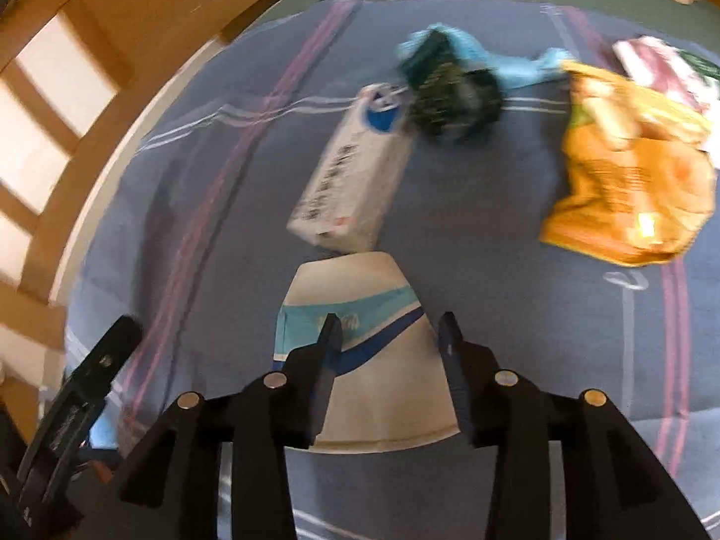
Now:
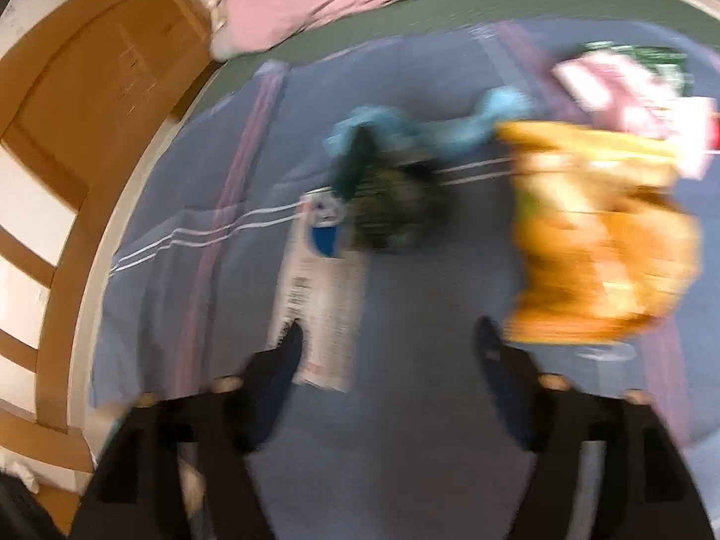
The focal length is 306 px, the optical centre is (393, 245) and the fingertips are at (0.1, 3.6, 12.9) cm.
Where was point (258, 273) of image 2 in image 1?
[299, 149]
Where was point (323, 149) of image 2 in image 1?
[392, 54]
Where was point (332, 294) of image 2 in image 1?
[376, 163]
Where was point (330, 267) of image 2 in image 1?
[380, 141]
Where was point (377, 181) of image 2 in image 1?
[448, 73]
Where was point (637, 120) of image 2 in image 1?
[678, 100]
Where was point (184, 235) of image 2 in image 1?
[228, 115]
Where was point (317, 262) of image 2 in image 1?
[368, 136]
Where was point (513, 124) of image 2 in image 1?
[573, 62]
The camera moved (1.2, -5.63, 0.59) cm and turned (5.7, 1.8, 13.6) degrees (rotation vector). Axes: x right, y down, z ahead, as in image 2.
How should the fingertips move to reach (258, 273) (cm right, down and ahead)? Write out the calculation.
Match in image 1: (299, 149)
Lens distortion: too large to triangulate
Estimated depth ~ 22.6 cm
Right of the camera ~ -10.8 cm
Down from the camera ~ 2.3 cm
Offset = (right, down, depth) - fingertips = (-10.8, 2.3, 22.6) - (0.1, 3.6, 12.9) = (-10.9, -1.3, 9.7) cm
Between the fingers? no
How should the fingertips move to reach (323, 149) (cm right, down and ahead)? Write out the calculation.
Match in image 1: (392, 54)
Lens distortion: too large to triangulate
Estimated depth ~ 27.4 cm
Right of the camera ~ -6.6 cm
Down from the camera ~ -9.1 cm
Offset = (right, down, depth) - fingertips = (-6.6, -9.1, 27.4) - (0.1, 3.6, 12.9) = (-6.7, -12.7, 14.5) cm
Between the fingers? no
